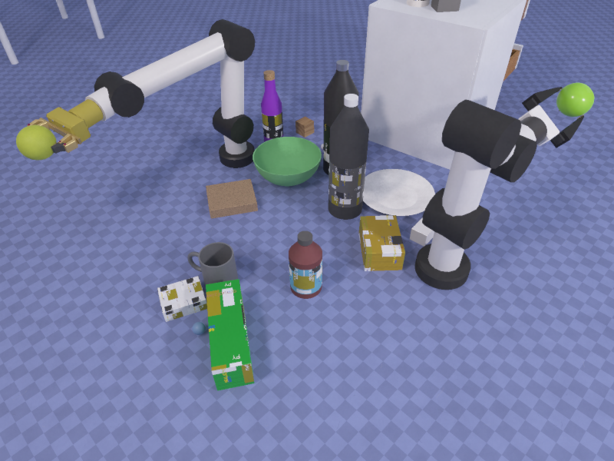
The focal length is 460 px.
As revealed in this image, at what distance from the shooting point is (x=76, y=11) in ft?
7.712

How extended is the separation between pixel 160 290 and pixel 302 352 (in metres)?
0.328

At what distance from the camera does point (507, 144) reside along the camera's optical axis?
2.555 feet

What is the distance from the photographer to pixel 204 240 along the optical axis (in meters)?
1.116

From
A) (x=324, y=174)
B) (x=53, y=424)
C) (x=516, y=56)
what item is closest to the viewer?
(x=53, y=424)

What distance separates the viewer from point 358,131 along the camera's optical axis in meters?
1.003

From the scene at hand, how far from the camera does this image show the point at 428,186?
1232mm

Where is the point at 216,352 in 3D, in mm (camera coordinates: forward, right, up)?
(808, -160, -213)

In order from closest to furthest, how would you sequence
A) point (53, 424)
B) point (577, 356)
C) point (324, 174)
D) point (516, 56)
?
point (53, 424) → point (577, 356) → point (324, 174) → point (516, 56)

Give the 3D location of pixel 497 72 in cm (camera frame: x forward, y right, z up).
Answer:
(127.9, 53.0, 43.8)

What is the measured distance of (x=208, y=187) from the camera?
48.07 inches

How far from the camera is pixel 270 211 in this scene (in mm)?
1190

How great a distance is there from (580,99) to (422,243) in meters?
0.471

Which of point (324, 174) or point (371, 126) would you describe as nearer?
point (324, 174)

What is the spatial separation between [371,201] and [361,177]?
12.6 centimetres

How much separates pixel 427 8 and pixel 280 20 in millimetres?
1233

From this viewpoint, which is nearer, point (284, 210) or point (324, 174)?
point (284, 210)

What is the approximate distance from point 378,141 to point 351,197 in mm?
369

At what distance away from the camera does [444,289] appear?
98.7cm

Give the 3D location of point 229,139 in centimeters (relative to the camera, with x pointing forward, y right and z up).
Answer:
(128.9, -21.6, 25.4)

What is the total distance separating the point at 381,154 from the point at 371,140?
74 mm

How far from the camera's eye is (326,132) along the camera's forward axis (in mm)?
1217
